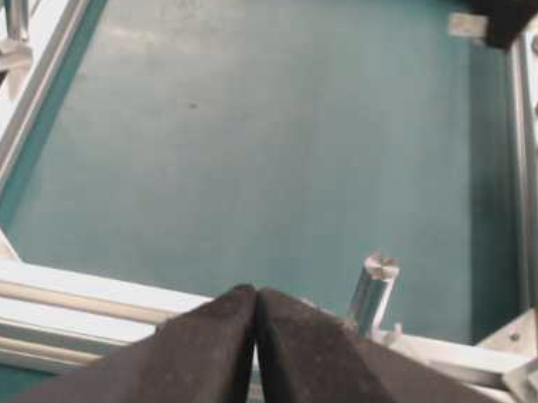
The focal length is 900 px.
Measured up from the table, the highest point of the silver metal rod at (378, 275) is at 82 mm.
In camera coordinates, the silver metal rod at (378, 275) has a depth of 309 mm.
